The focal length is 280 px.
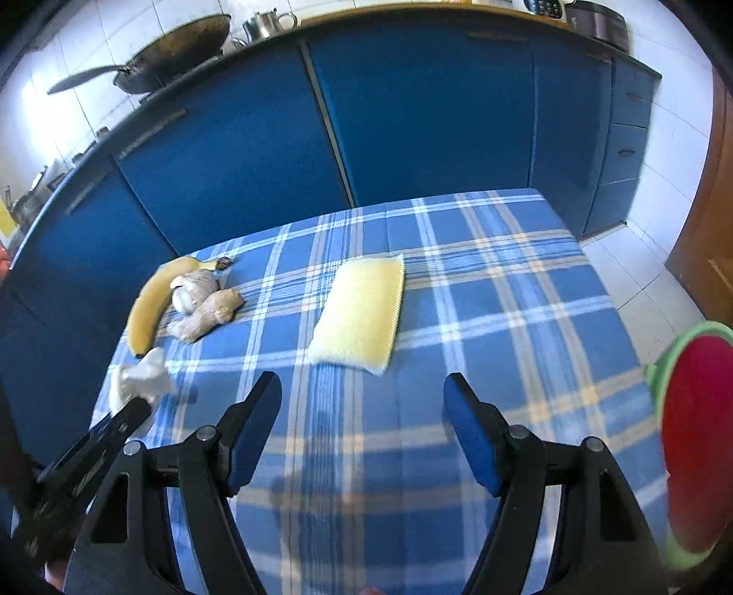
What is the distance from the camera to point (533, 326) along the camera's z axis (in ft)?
0.556

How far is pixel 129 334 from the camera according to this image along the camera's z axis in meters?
0.233

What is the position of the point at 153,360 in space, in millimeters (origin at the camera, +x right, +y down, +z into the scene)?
(-169, 46, 175)

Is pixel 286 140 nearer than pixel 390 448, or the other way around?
pixel 390 448

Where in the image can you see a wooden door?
(707,219)

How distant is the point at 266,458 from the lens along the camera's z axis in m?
0.156

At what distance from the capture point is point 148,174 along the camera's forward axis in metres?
0.350

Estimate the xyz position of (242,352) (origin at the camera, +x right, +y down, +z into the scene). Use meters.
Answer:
(-0.101, 0.041, 0.215)

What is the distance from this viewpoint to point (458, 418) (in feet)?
0.316

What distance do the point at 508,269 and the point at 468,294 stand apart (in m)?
0.044

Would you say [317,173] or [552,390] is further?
[317,173]

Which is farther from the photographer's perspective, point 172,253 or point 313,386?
point 172,253

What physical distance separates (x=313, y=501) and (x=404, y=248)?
0.209m

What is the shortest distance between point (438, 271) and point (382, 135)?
352 mm

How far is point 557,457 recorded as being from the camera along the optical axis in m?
0.063

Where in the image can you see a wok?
(174, 46)

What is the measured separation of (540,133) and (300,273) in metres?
0.653

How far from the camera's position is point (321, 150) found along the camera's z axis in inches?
17.10

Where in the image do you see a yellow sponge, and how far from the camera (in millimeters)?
(360, 311), 187 millimeters

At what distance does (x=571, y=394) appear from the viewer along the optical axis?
0.439ft
